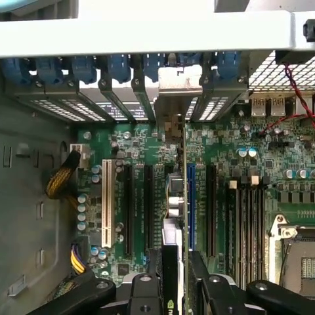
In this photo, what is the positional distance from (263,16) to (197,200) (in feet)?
0.594

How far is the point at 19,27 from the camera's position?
116 millimetres

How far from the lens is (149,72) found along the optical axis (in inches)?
5.71

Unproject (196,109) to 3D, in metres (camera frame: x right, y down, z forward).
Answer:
(0.031, -0.038, 0.206)

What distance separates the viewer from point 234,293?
0.091 metres

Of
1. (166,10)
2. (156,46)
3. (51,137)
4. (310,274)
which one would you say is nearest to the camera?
(156,46)

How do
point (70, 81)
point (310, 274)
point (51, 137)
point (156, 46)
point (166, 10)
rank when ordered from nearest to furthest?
point (156, 46) → point (70, 81) → point (51, 137) → point (310, 274) → point (166, 10)

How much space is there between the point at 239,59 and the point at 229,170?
0.139 metres

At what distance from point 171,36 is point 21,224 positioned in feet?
0.522

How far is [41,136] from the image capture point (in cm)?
21.1

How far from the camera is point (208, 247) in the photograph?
25.1 centimetres

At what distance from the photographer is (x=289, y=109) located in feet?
0.807

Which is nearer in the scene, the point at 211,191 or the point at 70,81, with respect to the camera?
the point at 70,81

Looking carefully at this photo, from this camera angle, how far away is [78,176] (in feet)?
0.873

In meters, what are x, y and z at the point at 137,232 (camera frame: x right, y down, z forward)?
(-0.020, 0.077, 0.262)

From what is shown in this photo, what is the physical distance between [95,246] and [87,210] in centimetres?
3.7

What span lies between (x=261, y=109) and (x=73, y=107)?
168 mm

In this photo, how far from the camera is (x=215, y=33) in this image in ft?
0.365

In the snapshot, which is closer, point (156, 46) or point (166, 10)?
point (156, 46)

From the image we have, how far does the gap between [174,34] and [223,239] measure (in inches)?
8.10

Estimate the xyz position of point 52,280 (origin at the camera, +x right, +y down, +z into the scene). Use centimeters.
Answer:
(-9.4, 11.0, 22.6)

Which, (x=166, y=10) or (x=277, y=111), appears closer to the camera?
(x=277, y=111)

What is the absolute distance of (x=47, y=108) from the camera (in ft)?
0.649
